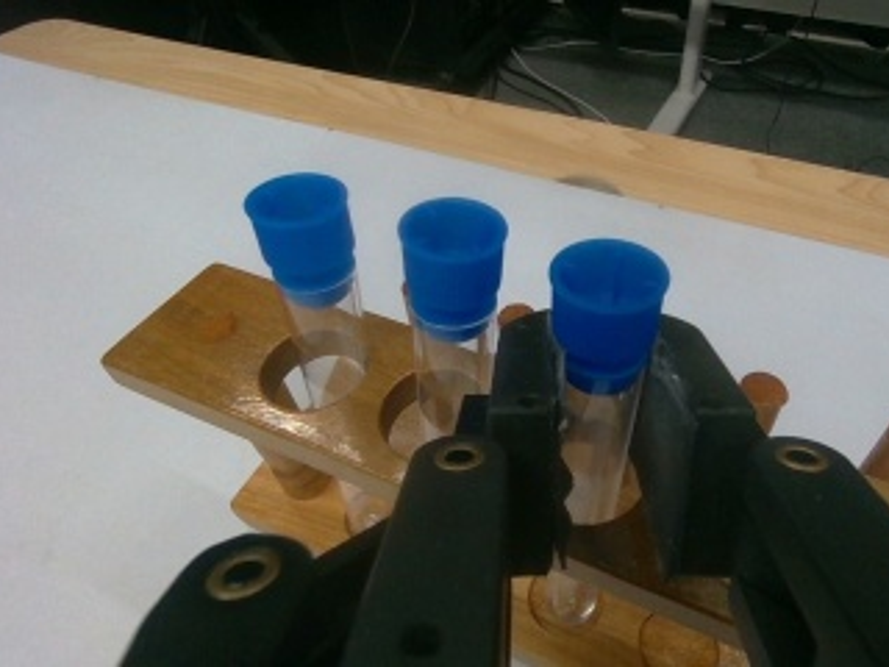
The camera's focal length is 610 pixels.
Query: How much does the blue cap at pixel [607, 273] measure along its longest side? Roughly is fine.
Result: 0.02 meters
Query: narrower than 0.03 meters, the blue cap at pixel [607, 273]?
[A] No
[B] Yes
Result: B
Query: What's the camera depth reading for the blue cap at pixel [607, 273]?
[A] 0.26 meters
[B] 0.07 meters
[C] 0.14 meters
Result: B
